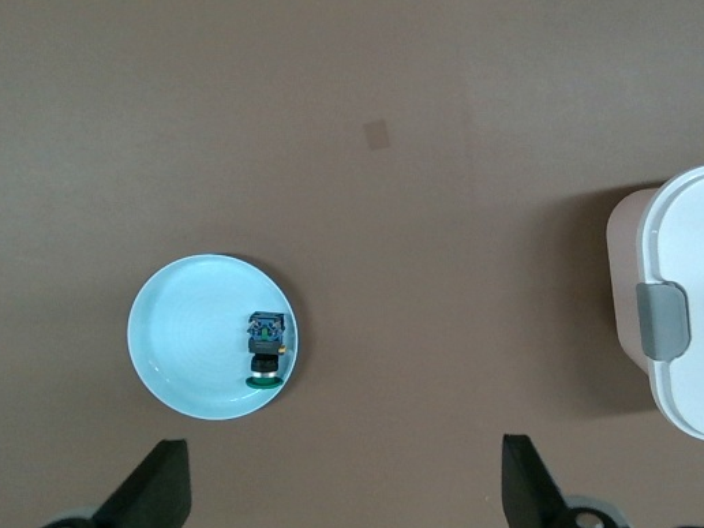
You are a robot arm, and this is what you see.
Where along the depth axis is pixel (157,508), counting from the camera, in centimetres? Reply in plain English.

Pixel (157,508) is at a depth of 13.4 centimetres.

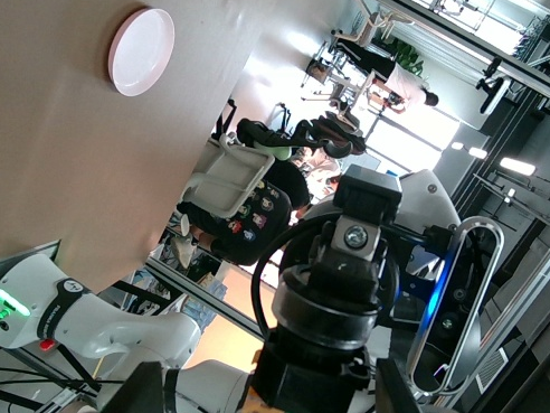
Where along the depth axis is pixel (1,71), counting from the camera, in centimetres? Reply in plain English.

Pixel (1,71) is at a depth of 63.3 centimetres.

